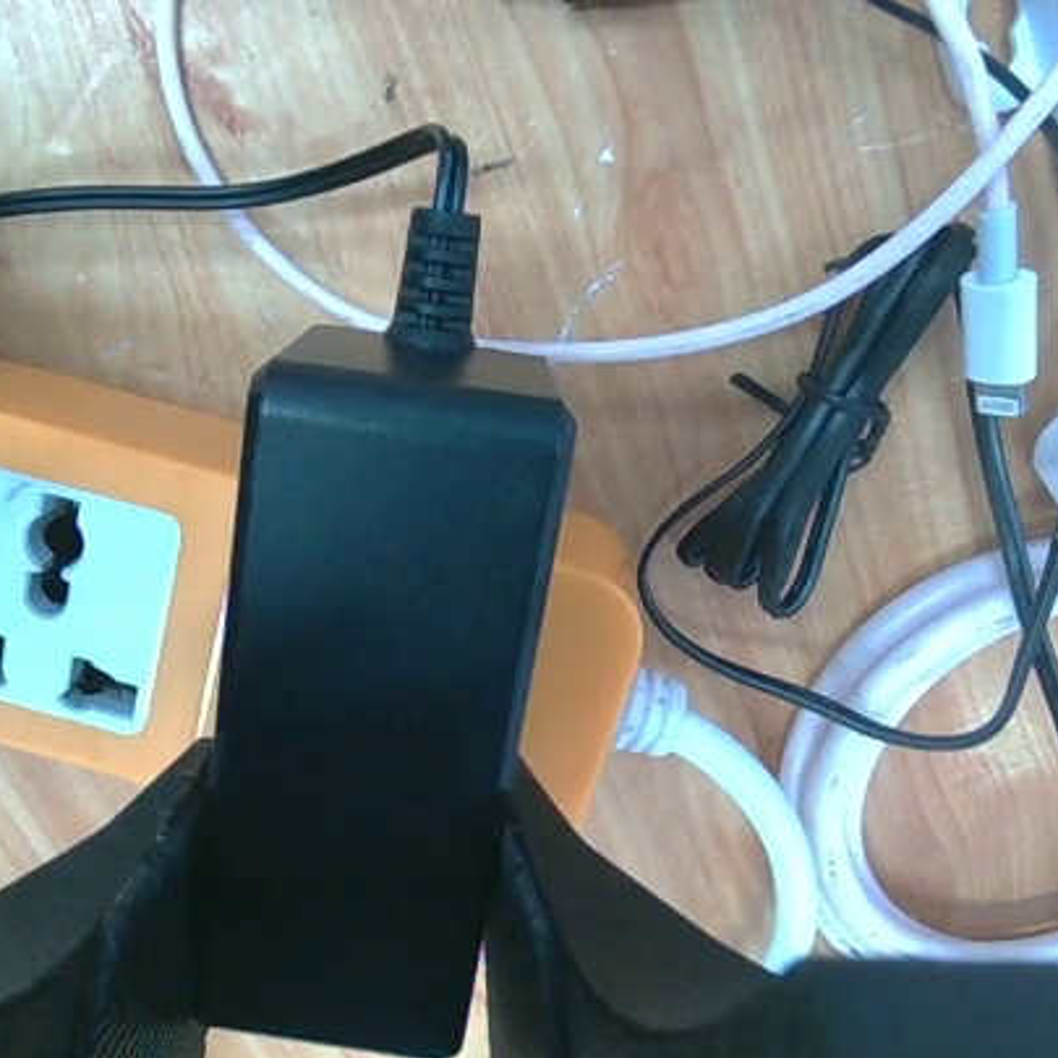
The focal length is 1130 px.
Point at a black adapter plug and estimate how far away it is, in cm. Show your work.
Position in the image: (385, 680)
Edge pixels: (225, 638), (531, 677)
Apparent size = sqrt((531 - 225)**2 + (677 - 638)**2) = 308 px
Real size ~ 2.9 cm
Depth = focal length * real size / apparent size = 1130 * 2.9 / 308 = 10.6 cm
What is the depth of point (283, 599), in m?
0.104
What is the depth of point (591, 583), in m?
0.144
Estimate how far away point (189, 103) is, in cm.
16.5
